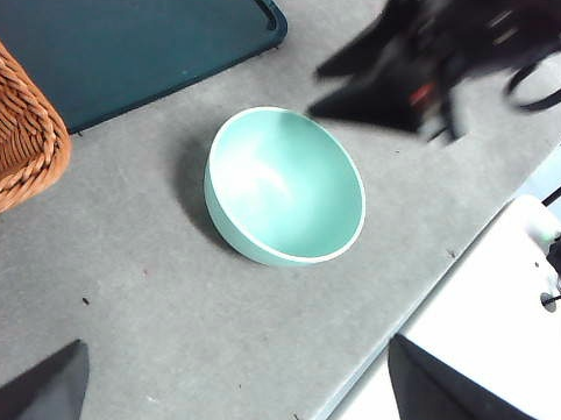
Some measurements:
How far does the hand need to go straight ahead to be even with the bowl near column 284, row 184 in m? Approximately 0.307 metres.
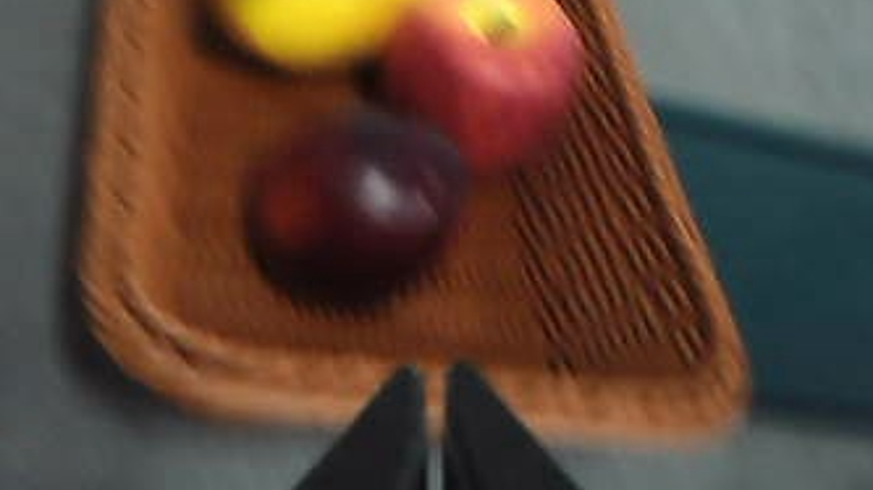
How far does the hand need to go straight ahead to be even with the wicker basket near column 142, row 142 in m? Approximately 0.194 metres.
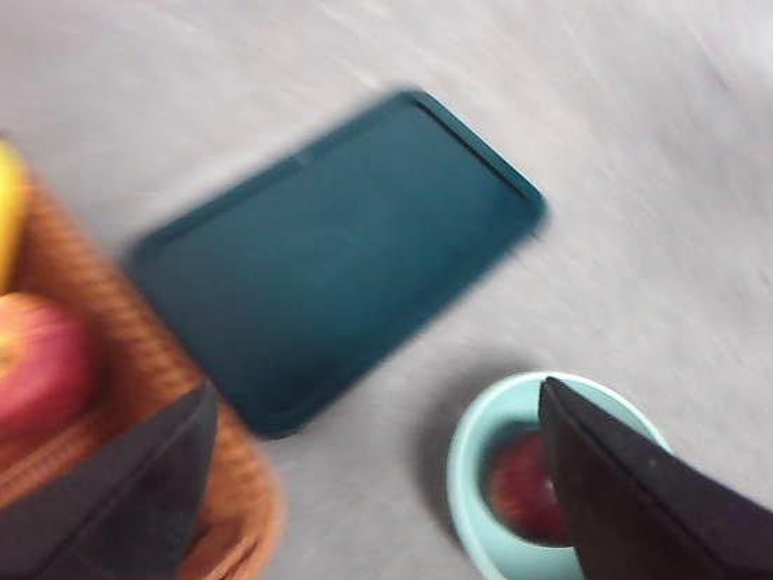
How far does the hand need to go straight ahead to be even with the plum near column 526, row 485 in m? Approximately 0.151 metres.
